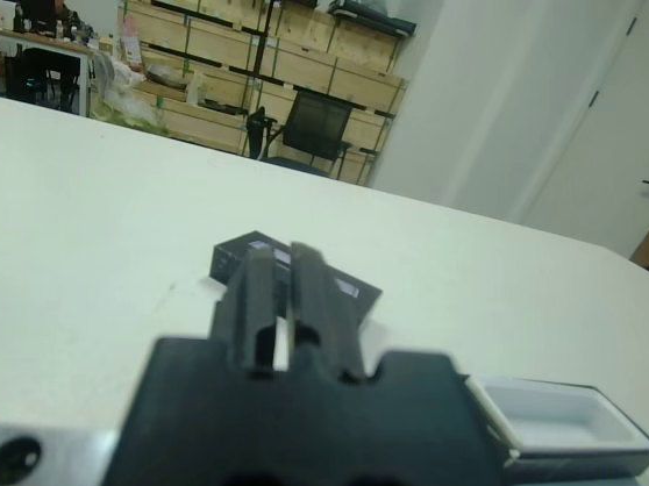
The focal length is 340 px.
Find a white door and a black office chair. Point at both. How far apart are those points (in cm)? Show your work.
White door: pixel (615, 128), depth ≈ 202.1 cm
Black office chair: pixel (306, 123), depth ≈ 219.4 cm
Difference in the image plane ≈ 187.7 cm
Depth difference = 219.4 − 202.1 = 17.3 cm
Straight-line distance = √(difference in the image plane² + depth difference²) = √(187.7² + 17.3²) = 188.5 cm
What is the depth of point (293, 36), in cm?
238.3
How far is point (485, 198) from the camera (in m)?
2.520
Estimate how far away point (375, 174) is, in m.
2.537
